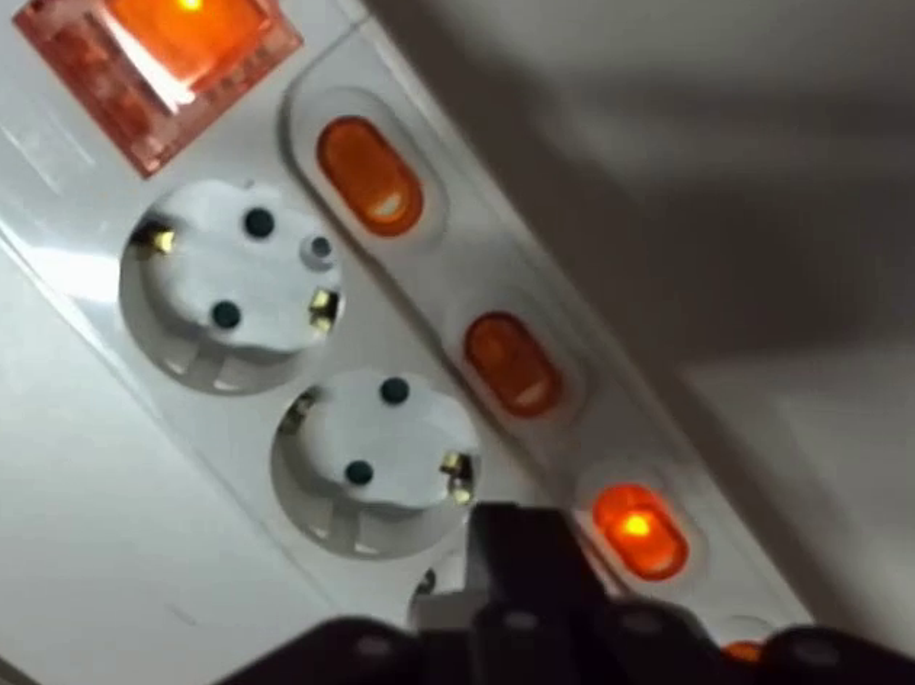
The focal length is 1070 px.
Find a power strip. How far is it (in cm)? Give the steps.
Position in the image: (289, 171)
Edges: (166, 438), (487, 174)
Apparent size = √((487 − 166)² + (438 − 174)²) = 416 px
Actual size ≈ 7.5 cm
Depth = focal length × actual size ÷ apparent size = 1070 × 7.5 ÷ 416 = 19.3 cm
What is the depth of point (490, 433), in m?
0.196
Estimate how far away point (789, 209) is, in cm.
21.3
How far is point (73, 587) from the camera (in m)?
0.256
